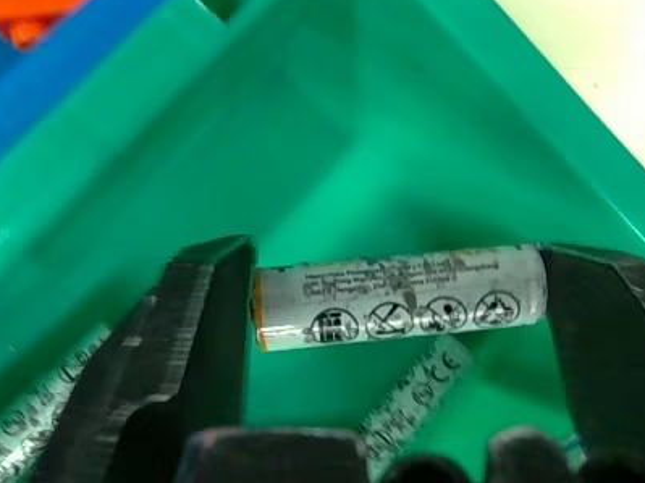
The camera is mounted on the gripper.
What is the distance between the camera and the silvery battery located at column 398, row 296? Don't use digits.
Eleven centimetres
Using depth, how far is the silvery battery located at column 398, row 296 from the point at column 303, row 441? Don't use digits.
Five centimetres
How far away does the point at column 477, row 79 sit from the point where this was shot? Don't use digits.
Eleven centimetres
Compared with the point at column 479, row 60, is the point at column 303, row 441 closer to the camera? Yes or no?
Yes
i need the depth for the point at column 143, row 52
Don't use digits.
Ten centimetres
what depth is the point at column 299, row 306 at
Don't use digits.
Eleven centimetres
The point at column 477, row 79 is how far from the point at column 472, row 18? Don't use digits.
One centimetre
In three-dimensional space, how far apart are the point at column 143, row 52 and the point at column 479, row 60? Don't use digits.
Five centimetres
